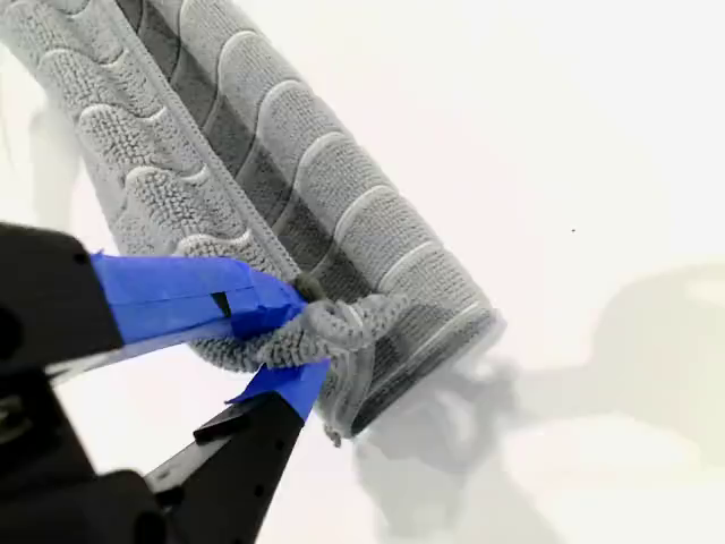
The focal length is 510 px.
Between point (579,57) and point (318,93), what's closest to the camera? Point (579,57).
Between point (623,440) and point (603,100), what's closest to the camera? Point (603,100).
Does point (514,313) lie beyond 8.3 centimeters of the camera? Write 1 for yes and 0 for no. 1
